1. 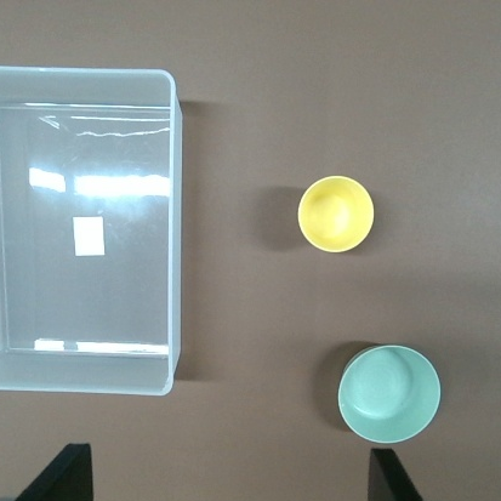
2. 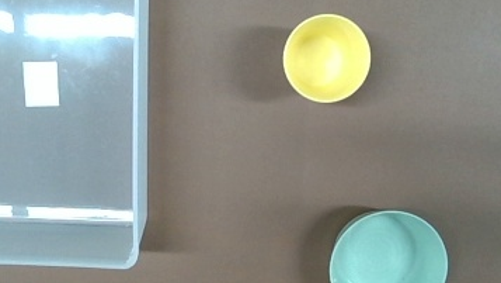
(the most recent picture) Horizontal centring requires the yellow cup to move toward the left.
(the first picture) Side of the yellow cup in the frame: right.
